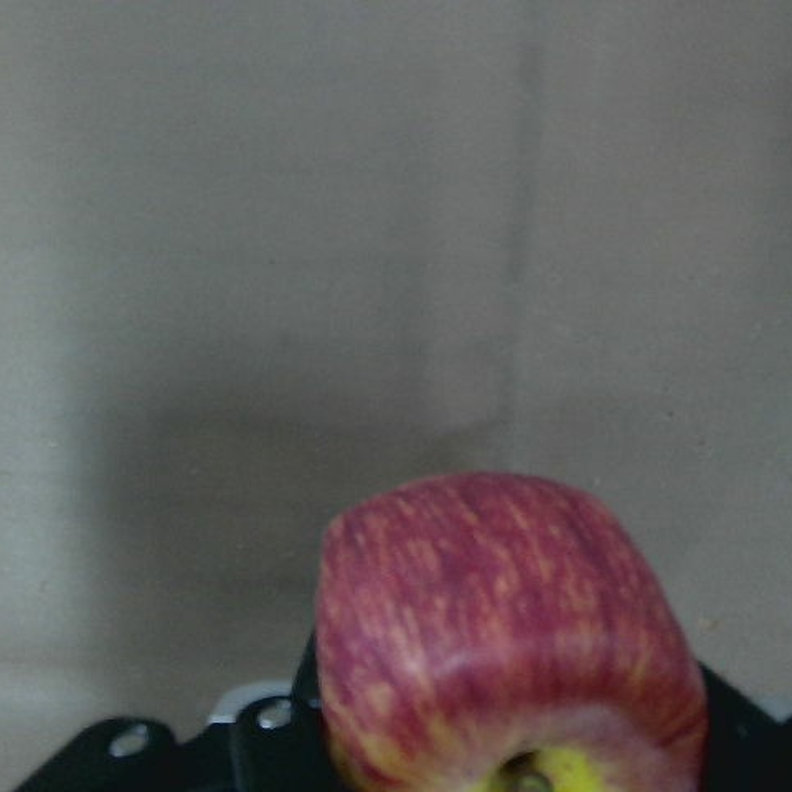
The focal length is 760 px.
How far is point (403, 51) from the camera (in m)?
0.153
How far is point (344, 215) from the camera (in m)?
0.158
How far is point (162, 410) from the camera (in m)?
0.166
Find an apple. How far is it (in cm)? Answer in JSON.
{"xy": [504, 652], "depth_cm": 11.4}
